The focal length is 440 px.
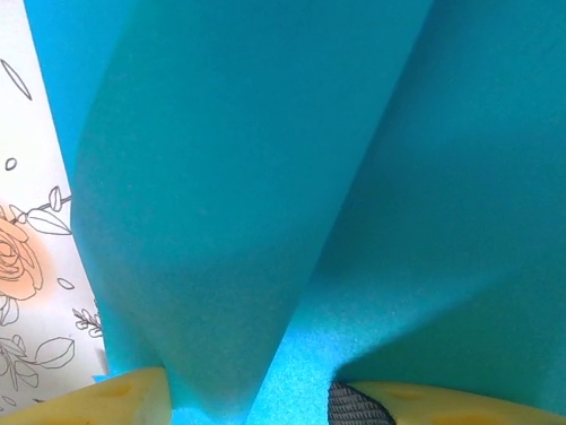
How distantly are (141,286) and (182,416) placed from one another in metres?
0.035

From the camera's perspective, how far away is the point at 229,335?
0.087 metres

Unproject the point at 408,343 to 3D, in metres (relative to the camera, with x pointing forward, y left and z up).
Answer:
(0.079, -0.022, -0.023)

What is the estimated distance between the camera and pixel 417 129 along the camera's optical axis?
6.4cm

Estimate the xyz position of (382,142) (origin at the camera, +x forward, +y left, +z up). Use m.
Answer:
(0.066, -0.015, 0.010)

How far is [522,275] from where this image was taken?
68mm

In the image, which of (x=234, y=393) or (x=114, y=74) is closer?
(x=114, y=74)

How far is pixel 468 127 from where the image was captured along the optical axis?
0.062 metres

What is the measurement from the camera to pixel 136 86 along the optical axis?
7.1cm

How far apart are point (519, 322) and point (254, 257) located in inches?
1.75

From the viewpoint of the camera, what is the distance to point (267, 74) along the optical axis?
2.55 inches

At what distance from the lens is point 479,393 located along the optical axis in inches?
3.09

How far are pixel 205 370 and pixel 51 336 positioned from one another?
49 mm

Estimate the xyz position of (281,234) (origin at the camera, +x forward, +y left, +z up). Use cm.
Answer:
(7.6, 0.0, -0.4)

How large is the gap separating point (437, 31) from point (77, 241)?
3.09 inches

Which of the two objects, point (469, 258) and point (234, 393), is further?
point (234, 393)

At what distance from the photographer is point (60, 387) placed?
0.401 ft

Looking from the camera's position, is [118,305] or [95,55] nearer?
[95,55]

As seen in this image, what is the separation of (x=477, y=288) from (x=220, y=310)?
46 millimetres

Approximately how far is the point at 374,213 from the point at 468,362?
0.104 feet

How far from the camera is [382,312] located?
78 millimetres
